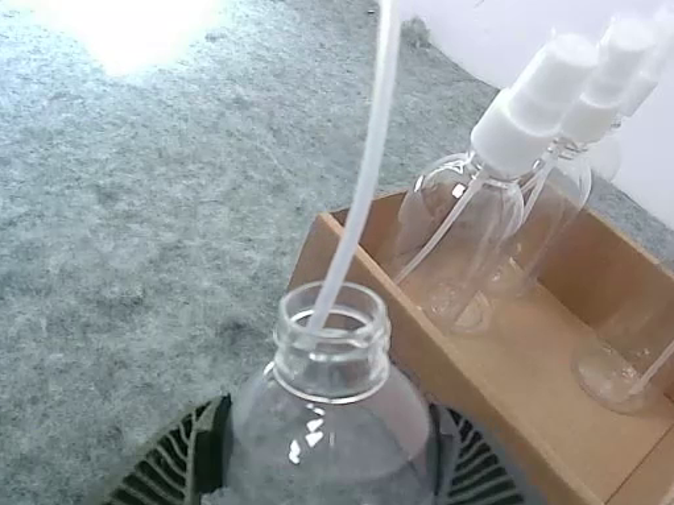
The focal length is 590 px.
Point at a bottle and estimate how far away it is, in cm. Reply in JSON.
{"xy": [331, 441], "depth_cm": 11.1}
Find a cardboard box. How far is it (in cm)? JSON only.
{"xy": [612, 472], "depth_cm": 26.7}
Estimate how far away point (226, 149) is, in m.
0.345
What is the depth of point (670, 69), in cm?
42.3
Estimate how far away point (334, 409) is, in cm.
11.2
